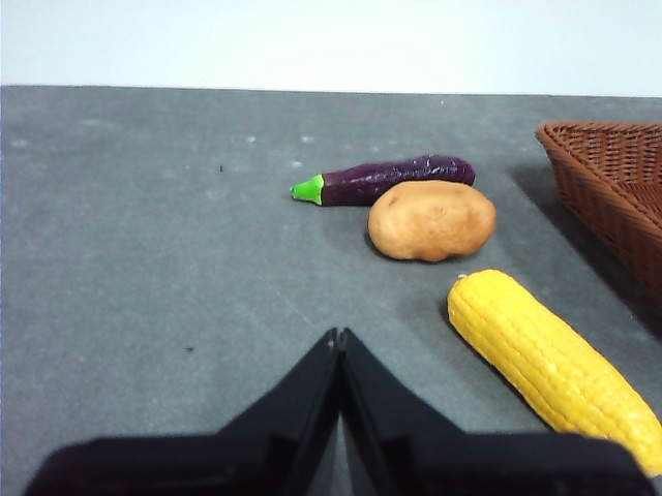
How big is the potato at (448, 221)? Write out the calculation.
Physical span ~ 9.2 cm
Endpoints: (368, 221), (494, 221)
Span in the image = 494 - 368 = 126 px
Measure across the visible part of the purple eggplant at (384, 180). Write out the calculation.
Physical span ~ 16.5 cm
Endpoints: (294, 198), (469, 164)
Span in the image = sqrt((469 - 294)**2 + (198 - 164)**2) = 178 px
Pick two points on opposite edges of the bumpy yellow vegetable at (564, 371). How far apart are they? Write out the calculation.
Physical span ~ 4.3 cm
Endpoints: (530, 406), (590, 346)
Span in the image = sqrt((590 - 530)**2 + (406 - 346)**2) = 85 px
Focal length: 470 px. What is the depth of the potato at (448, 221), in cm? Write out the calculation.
Distance from the camera = focal length * physical span / span in the image = 470 * 9.2 / 126 = 34.3 cm
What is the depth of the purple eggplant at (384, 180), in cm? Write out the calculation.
Distance from the camera = focal length * physical span / span in the image = 470 * 16.5 / 178 = 43.6 cm
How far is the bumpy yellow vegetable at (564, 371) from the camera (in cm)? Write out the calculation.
Distance from the camera = focal length * physical span / span in the image = 470 * 4.3 / 85 = 23.8 cm
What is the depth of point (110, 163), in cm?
46.4
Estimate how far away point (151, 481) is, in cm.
5.2
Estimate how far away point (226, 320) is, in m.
0.29
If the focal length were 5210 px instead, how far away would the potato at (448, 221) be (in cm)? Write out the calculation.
Distance from the camera = focal length * physical span / span in the image = 5210 * 9.2 / 126 = 380.4 cm
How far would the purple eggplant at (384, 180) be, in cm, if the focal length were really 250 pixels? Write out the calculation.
Distance from the camera = focal length * physical span / span in the image = 250 * 16.5 / 178 = 23.2 cm
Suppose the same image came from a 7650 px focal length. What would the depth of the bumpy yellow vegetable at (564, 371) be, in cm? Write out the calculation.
Distance from the camera = focal length * physical span / span in the image = 7650 * 4.3 / 85 = 387.0 cm
